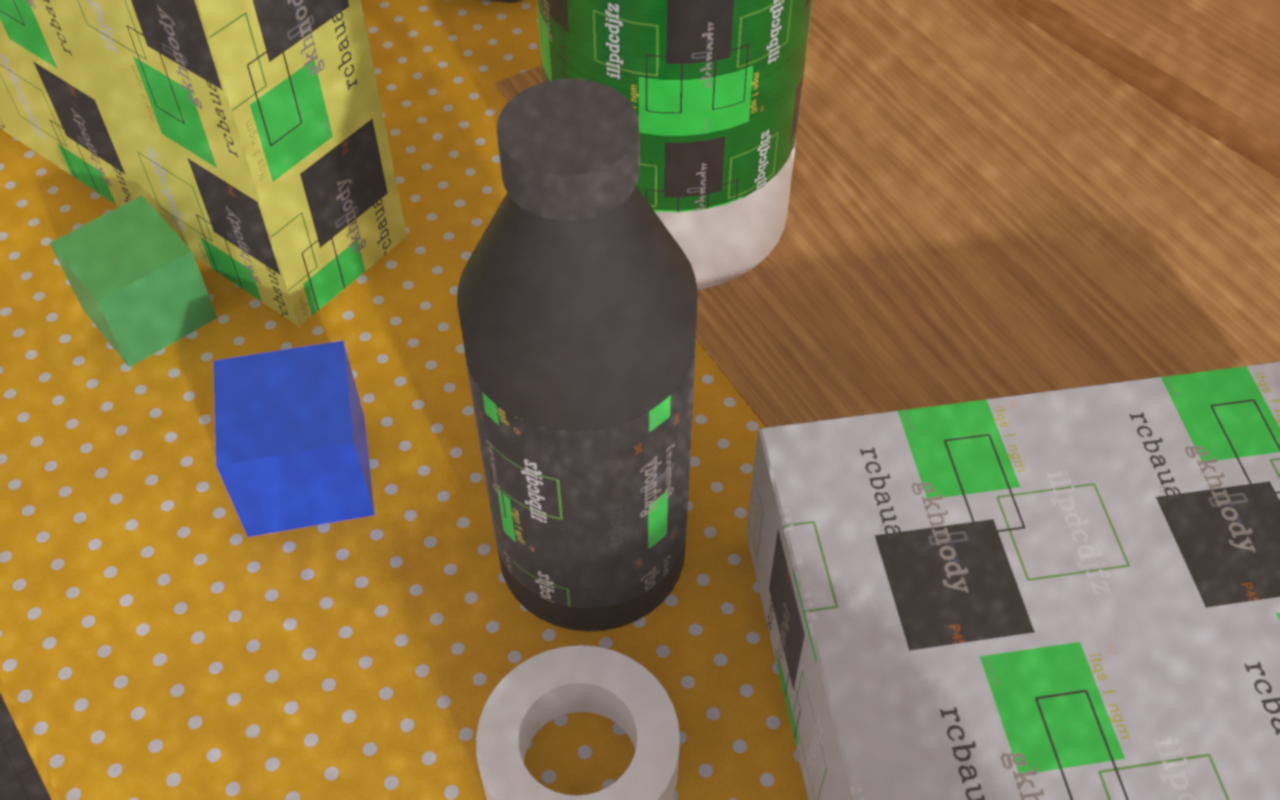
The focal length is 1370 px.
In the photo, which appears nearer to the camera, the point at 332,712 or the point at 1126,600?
the point at 1126,600

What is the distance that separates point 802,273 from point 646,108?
0.333 ft

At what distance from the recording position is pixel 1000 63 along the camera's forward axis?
56.2 centimetres

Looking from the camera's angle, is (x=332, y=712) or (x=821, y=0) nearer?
(x=332, y=712)

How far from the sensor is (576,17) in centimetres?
40.7

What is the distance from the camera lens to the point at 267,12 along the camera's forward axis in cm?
39.2

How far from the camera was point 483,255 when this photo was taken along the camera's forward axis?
31.4 cm

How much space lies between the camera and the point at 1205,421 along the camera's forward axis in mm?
381

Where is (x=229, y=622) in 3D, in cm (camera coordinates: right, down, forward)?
(-12.3, 6.7, 41.0)

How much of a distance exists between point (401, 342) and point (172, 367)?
7.8 centimetres

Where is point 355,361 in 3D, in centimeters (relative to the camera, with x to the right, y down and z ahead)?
(-9.8, -1.3, 47.0)

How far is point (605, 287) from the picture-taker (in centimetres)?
30.2

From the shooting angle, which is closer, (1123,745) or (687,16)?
(1123,745)

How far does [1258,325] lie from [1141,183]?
75 millimetres

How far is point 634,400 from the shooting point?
32.2 cm

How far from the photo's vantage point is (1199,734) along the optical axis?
32.6 centimetres

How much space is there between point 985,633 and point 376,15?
0.383 metres
